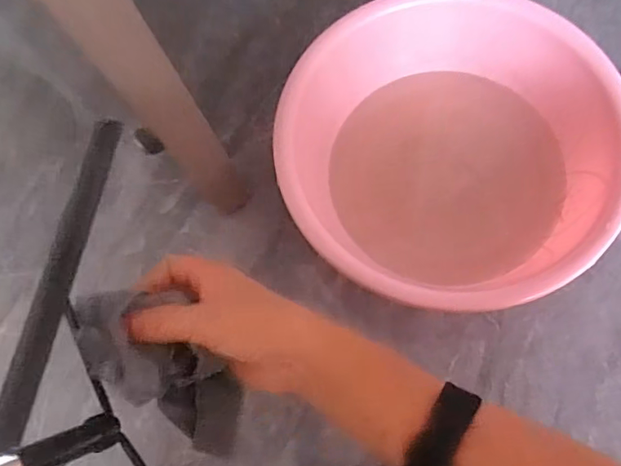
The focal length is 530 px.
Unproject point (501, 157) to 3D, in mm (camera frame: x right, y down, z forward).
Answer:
(238, -93, 634)

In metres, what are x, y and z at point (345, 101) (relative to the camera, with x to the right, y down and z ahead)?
(0.046, -0.160, 0.653)

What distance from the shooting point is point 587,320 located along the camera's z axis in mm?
557

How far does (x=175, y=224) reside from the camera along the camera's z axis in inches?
26.55

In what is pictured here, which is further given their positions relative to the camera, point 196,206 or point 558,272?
point 196,206

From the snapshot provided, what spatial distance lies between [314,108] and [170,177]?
0.212 metres

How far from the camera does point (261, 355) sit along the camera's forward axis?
1.060ft

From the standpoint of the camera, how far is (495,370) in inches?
21.77

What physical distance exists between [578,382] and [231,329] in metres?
0.410

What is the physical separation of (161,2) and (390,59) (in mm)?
349

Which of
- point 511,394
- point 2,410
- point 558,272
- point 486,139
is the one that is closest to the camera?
point 2,410

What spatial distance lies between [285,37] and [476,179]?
0.341m

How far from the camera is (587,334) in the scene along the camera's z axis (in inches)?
21.83

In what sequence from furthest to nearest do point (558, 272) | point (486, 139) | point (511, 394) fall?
point (486, 139) > point (511, 394) > point (558, 272)

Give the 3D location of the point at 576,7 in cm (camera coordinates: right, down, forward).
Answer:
(38.0, -32.1, 72.1)

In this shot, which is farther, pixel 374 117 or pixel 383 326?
pixel 374 117

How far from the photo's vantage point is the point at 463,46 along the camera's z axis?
639 mm

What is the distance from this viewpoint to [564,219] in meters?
0.572

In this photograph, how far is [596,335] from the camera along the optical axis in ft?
1.811

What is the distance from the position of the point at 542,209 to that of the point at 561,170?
0.197 feet

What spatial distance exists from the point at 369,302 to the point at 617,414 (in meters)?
0.293

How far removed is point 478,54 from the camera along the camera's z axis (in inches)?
25.22

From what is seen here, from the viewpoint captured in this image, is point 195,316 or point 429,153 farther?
point 429,153
